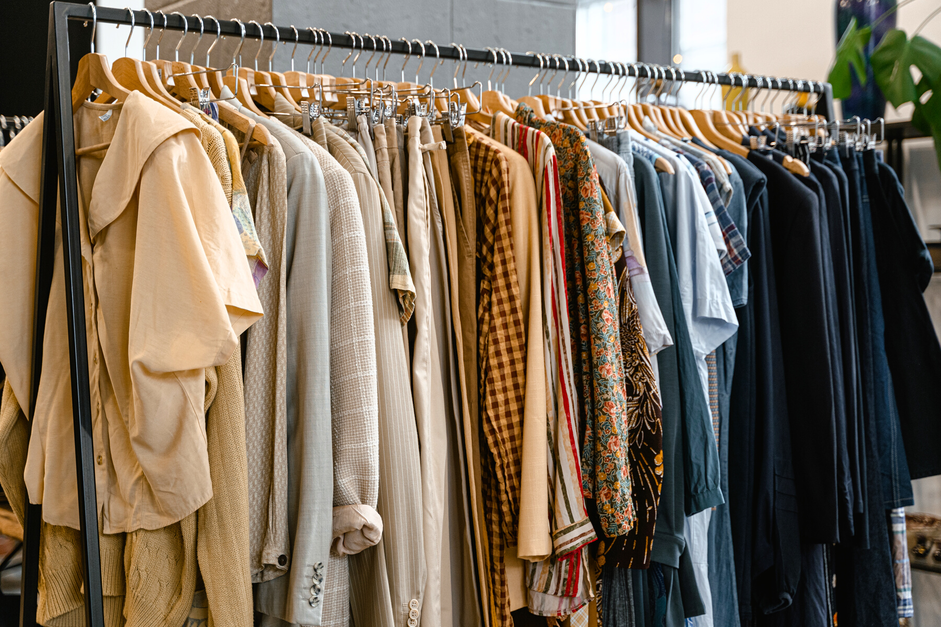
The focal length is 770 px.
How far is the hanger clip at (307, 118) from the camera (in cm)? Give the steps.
Edges: (306, 101), (310, 136)
Actual span ≈ 5.8 cm
Span in pixels = √((310 - 306)² + (136 - 101)²) = 35 px
Depth = focal length × actual span / span in pixels = 770 × 5.8 / 35 = 127.6 cm
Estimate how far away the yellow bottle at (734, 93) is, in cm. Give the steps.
Edges: (735, 51), (735, 110)
Actual span ≈ 18.5 cm
Span in pixels = 110 - 51 = 59 px
Depth = focal length × actual span / span in pixels = 770 × 18.5 / 59 = 241.4 cm
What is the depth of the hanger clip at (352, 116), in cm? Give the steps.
Edges: (352, 96), (353, 131)
Actual span ≈ 6.0 cm
Span in pixels = √((353 - 352)² + (131 - 96)²) = 35 px
Depth = focal length × actual span / span in pixels = 770 × 6.0 / 35 = 132.0 cm
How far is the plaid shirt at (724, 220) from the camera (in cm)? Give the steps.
Edges: (684, 150), (731, 271)
Actual span ≈ 26.1 cm
Span in pixels = √((731 - 684)² + (271 - 150)²) = 130 px
Depth = focal length × actual span / span in pixels = 770 × 26.1 / 130 = 154.6 cm
